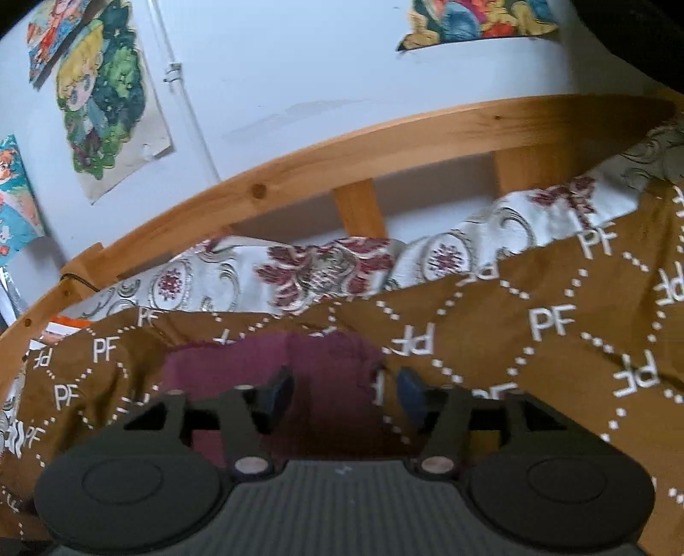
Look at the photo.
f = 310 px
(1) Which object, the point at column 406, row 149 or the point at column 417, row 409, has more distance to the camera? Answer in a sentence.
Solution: Of the pair the point at column 406, row 149 and the point at column 417, row 409, the one farther out is the point at column 406, row 149.
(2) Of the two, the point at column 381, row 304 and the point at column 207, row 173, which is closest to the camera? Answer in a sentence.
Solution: The point at column 381, row 304 and the point at column 207, row 173 differ in depth, and the closer of them is the point at column 381, row 304.
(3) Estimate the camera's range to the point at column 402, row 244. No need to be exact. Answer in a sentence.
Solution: The distance between the lens and the point at column 402, row 244 is 36 cm.
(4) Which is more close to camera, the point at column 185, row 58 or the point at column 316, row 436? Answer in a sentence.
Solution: Comparing how far the point at column 185, row 58 and the point at column 316, row 436 are from the camera, the nearer is the point at column 316, row 436.
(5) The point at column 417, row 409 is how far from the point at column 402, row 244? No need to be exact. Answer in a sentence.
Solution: The direct distance between the point at column 402, row 244 and the point at column 417, row 409 works out to 29 cm.
